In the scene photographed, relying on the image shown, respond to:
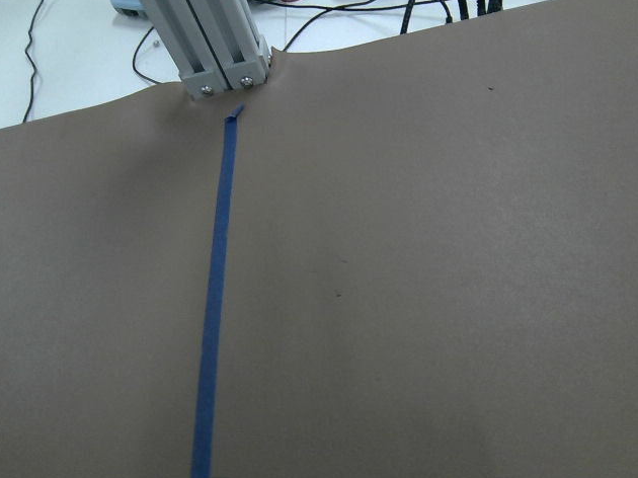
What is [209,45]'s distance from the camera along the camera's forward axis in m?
0.34

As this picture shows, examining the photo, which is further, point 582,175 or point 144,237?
point 144,237

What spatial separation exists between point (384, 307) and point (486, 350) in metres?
0.06

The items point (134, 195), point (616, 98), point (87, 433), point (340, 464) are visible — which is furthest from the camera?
point (134, 195)

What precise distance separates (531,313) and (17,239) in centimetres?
34.9

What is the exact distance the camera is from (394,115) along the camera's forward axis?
0.32m

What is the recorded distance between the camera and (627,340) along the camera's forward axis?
0.702 ft

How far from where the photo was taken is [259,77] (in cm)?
35.9

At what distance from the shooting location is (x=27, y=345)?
0.29 meters

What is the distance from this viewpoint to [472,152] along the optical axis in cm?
29.1

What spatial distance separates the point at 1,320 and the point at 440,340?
0.28m

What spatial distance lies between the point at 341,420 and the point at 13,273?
25.6cm

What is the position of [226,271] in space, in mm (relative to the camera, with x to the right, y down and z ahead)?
(-57, 20, 287)

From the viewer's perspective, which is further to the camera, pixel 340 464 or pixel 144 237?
pixel 144 237

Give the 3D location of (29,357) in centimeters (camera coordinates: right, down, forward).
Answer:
(-17.8, 7.3, 28.8)

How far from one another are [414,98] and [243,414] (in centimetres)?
23.2

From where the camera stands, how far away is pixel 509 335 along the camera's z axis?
0.23 m

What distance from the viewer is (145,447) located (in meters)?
0.24

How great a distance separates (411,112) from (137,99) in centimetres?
23.4

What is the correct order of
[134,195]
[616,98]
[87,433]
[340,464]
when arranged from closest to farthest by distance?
[340,464]
[87,433]
[616,98]
[134,195]

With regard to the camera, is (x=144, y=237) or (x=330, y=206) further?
(x=144, y=237)

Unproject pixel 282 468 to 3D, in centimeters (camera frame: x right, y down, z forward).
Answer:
(-1.7, 10.8, 22.0)

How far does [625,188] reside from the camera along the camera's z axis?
0.832ft
